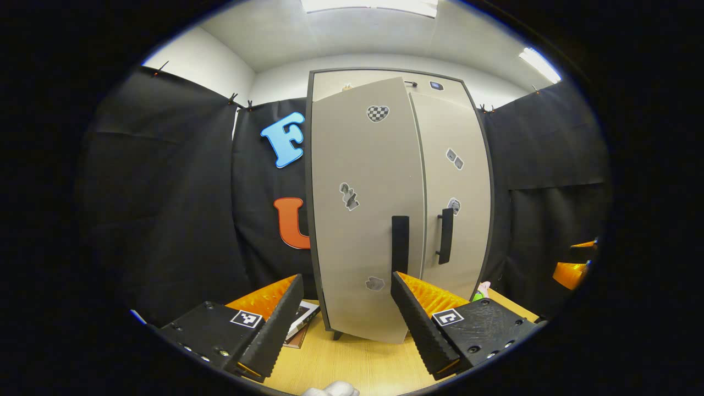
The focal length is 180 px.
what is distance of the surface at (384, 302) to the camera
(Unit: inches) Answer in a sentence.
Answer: The distance from the camera to the surface at (384, 302) is 13.0 in.
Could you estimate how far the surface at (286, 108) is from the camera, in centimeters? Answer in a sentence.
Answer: The surface at (286, 108) appears at a camera distance of 84.6 cm.
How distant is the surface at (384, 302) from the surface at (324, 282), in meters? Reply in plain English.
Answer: Straight-line distance, the surface at (324, 282) to the surface at (384, 302): 0.153 m.
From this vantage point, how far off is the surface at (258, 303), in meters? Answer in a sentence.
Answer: The surface at (258, 303) sits 0.078 m from the camera.
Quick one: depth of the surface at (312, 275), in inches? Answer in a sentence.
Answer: The range from the camera to the surface at (312, 275) is 34.8 in.
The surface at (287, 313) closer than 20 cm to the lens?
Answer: Yep
